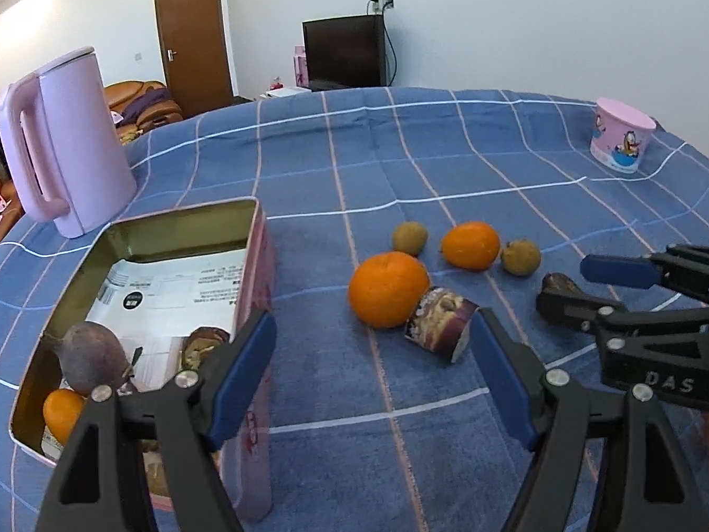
From which side should air be blown at the pink cartoon cup to move it away from the photo's middle, left or right?
left
If the pink cartoon cup is ranked as less distant from the camera than the orange at x=387, y=286, is that ranking wrong or correct?
wrong
Reading the photo row by row from the top, which of the orange at x=387, y=286 or the pink cartoon cup would you reach first?
the pink cartoon cup
If a sensor reports each object's distance from the lens in meters, which reading would be higher, the pink cartoon cup or the orange at x=387, y=286?
the pink cartoon cup
If you number the objects in this photo along a horizontal line so that the orange at x=387, y=286 gets a larger number than the pink cartoon cup, do you start counting from the left or right?
right
